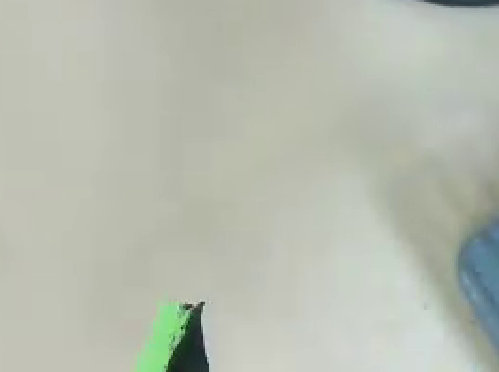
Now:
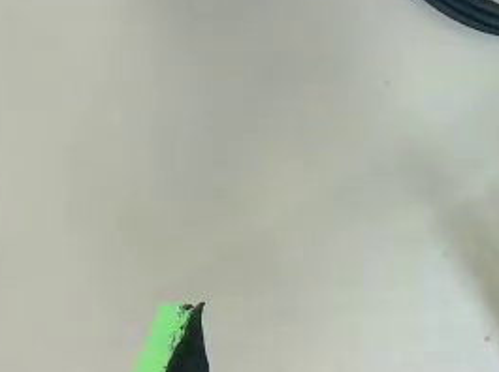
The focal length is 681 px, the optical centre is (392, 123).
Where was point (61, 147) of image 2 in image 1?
[1, 123]
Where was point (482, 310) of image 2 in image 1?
[417, 278]
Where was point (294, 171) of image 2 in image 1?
[226, 142]
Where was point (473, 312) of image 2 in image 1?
[408, 280]
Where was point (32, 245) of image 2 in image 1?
out of view
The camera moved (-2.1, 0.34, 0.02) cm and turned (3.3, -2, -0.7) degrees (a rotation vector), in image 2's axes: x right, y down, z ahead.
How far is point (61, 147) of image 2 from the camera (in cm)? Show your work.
In image 1: (1, 123)
Lens distortion: too large to triangulate
Estimated depth ~ 28.9 cm
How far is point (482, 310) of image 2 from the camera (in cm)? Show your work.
In image 1: (417, 278)
Lens distortion: too large to triangulate
Estimated depth ~ 30.9 cm
